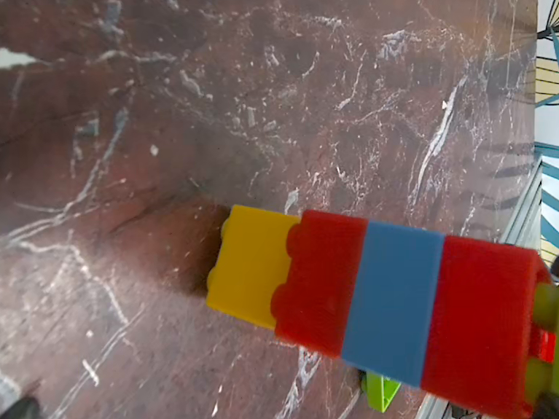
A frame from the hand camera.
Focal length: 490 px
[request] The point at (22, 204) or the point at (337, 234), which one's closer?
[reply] point at (22, 204)
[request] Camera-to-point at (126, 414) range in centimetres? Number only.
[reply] 15.3
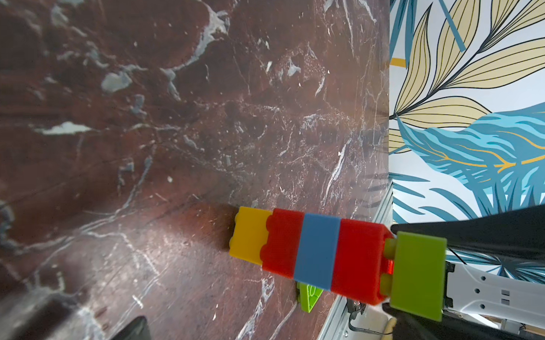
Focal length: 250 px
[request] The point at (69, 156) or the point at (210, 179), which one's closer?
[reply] point at (69, 156)
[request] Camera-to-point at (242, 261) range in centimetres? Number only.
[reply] 18.2
